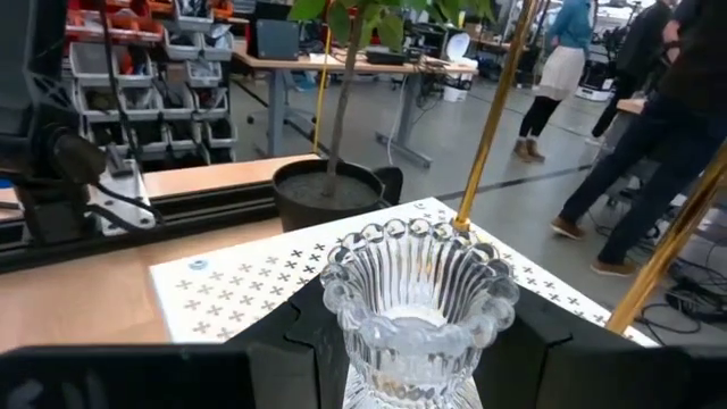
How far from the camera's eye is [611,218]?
256.7 centimetres

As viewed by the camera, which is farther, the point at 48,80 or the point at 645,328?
the point at 645,328

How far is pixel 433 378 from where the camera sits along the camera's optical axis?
0.066m

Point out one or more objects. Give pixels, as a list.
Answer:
- clear ribbed glass holder [419, 298]

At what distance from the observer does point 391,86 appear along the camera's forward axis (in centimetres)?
517.3

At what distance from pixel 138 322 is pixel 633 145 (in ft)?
7.147

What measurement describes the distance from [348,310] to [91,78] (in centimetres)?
201.0

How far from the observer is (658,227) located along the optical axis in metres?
2.433

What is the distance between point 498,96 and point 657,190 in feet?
6.649

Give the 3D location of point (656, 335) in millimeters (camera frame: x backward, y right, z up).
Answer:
(-1618, 1295, -571)

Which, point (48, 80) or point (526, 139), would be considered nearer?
point (48, 80)

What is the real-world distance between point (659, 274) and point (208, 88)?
208.0cm

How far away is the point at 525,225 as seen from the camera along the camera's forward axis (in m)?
2.338

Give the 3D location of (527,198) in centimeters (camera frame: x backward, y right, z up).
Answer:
(-270.3, 120.1, 6.6)

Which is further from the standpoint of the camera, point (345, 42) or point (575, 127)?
point (575, 127)

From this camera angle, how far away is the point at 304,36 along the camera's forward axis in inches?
82.80

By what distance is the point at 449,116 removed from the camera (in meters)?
4.384

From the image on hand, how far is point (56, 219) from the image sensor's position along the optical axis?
36.0 centimetres
